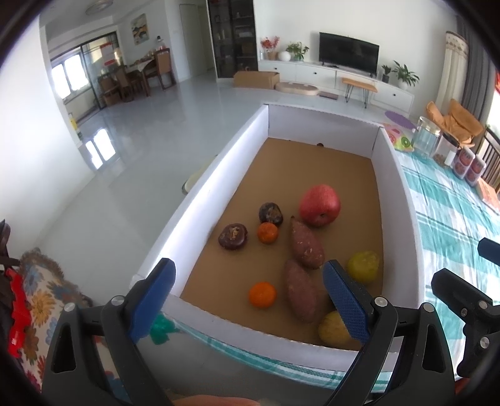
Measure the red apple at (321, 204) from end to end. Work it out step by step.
True size ~ 6.8 cm
Opposite edges: (300, 219), (337, 194)
Apparent size = sqrt((337 - 300)**2 + (219 - 194)**2) = 45 px
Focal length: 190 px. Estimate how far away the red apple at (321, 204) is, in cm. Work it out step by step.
Depth = focal length * true size / apparent size = 190 * 6.8 / 45 = 28.7 cm
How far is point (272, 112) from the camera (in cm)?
44.1
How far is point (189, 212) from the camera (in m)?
0.233
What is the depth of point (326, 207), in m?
0.266
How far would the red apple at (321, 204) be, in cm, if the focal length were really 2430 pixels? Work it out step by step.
Depth = focal length * true size / apparent size = 2430 * 6.8 / 45 = 367.2 cm
